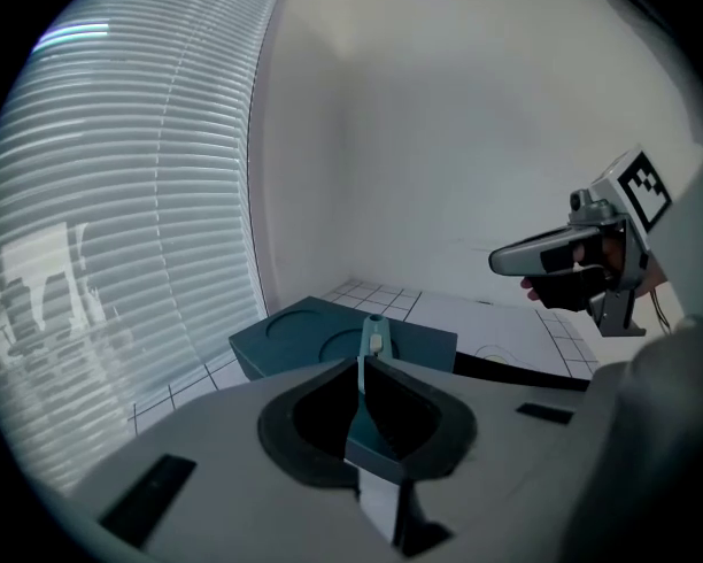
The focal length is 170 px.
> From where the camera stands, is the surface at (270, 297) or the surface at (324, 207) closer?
The surface at (270, 297).
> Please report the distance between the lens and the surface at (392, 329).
19.7 centimetres.
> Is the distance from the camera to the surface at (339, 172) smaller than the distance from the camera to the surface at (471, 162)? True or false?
False.
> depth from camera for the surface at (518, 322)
26.0 centimetres.
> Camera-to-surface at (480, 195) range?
30.0 centimetres.
